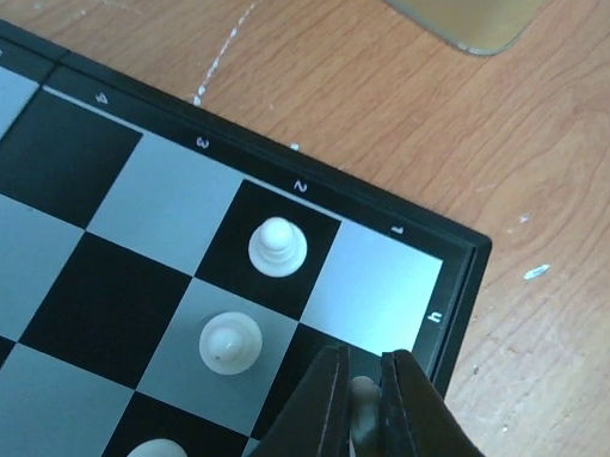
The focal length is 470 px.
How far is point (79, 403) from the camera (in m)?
0.115
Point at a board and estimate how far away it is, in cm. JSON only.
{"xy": [127, 197], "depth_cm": 12.9}
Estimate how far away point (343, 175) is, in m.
0.143
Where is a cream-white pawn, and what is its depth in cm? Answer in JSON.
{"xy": [229, 339], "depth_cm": 11.7}
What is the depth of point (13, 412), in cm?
11.2
